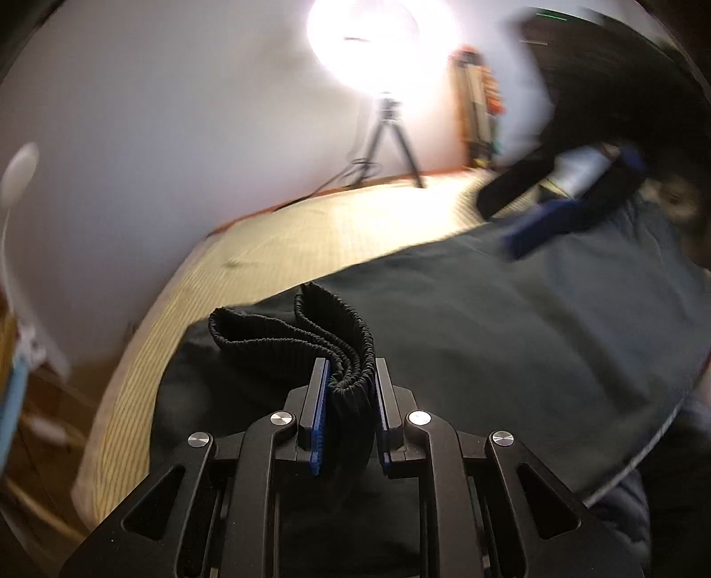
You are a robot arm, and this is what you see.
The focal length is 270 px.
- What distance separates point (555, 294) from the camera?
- 16.2 cm.
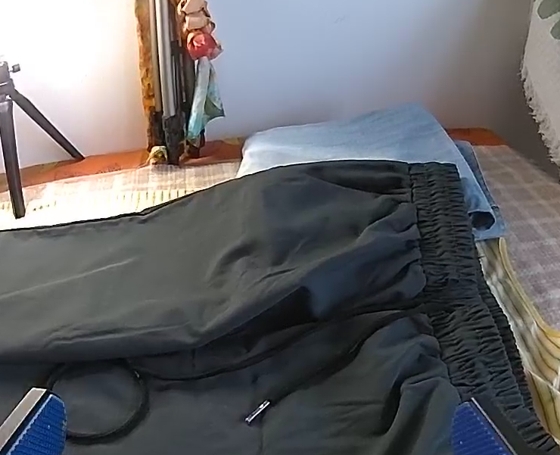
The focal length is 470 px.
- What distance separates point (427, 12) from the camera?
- 64.3 cm.
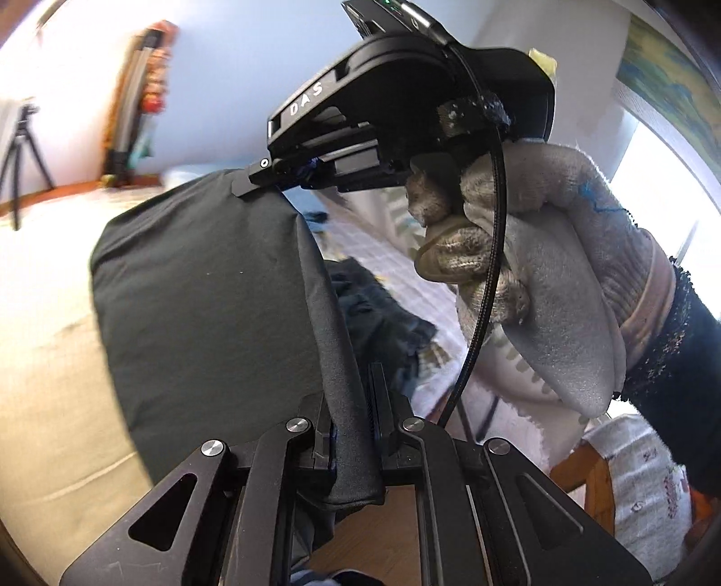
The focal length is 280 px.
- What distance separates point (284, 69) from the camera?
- 49.0 cm.
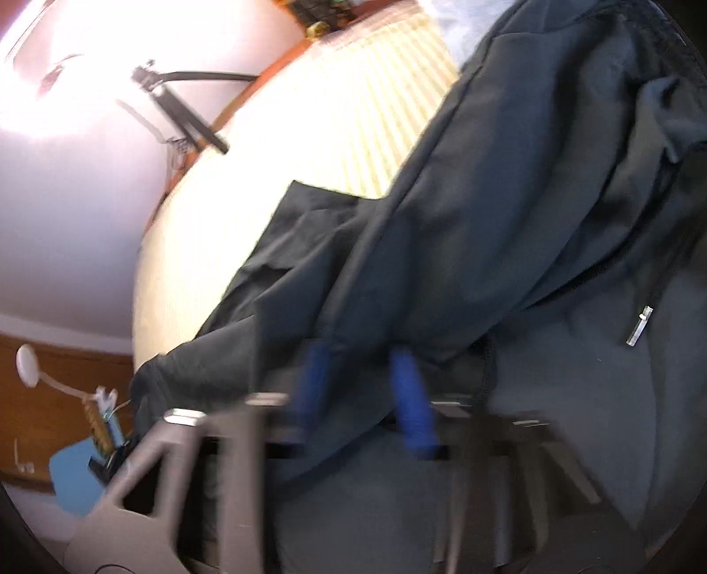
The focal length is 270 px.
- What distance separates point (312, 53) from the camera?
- 24.6 cm.
